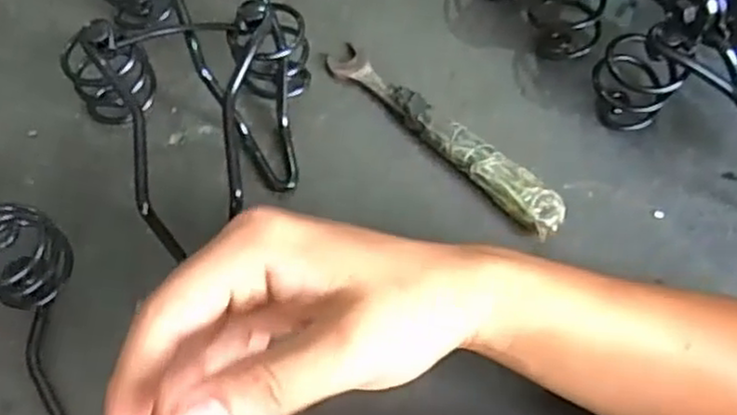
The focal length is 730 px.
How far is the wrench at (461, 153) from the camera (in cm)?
42.3
